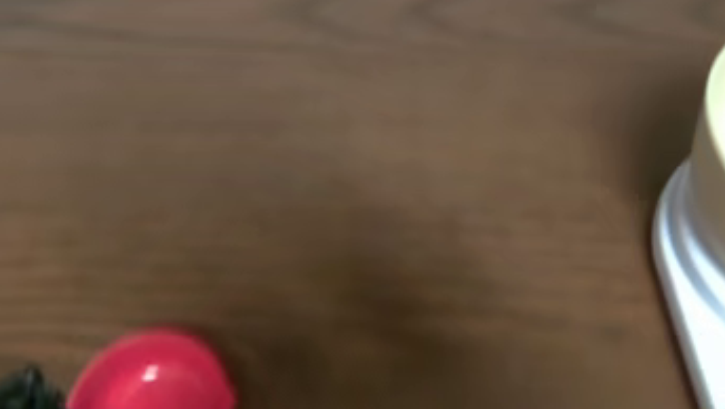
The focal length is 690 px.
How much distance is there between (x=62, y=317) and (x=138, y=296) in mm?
35

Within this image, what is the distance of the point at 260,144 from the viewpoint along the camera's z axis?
15.65 inches

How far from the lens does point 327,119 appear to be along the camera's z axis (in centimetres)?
40.8

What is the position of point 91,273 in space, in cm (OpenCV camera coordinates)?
(-13.4, 3.4, 34.9)

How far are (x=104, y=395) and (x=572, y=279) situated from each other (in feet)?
0.74

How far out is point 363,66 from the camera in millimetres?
435

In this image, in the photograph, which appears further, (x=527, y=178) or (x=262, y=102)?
(x=262, y=102)

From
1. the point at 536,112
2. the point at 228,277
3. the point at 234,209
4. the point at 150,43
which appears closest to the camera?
the point at 228,277

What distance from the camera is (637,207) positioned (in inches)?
14.63

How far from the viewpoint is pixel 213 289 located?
344 millimetres

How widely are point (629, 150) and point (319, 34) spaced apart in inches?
8.29

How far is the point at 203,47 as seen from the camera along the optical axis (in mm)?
443

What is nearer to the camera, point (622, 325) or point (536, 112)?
point (622, 325)

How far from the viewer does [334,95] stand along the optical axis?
1.379 ft

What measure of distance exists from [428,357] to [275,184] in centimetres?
12.8

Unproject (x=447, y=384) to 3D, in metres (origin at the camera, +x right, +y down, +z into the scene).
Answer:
(0.039, 0.082, 0.315)

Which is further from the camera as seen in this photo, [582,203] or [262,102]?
[262,102]

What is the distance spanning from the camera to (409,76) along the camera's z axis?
1.408ft

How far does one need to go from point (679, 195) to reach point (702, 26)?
0.19m

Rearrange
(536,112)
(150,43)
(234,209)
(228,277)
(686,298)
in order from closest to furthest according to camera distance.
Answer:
(686,298) < (228,277) < (234,209) < (536,112) < (150,43)

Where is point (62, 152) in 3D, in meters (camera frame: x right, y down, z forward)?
(-0.169, -0.029, 0.393)

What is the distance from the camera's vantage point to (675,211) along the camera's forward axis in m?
0.33

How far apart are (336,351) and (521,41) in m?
0.25
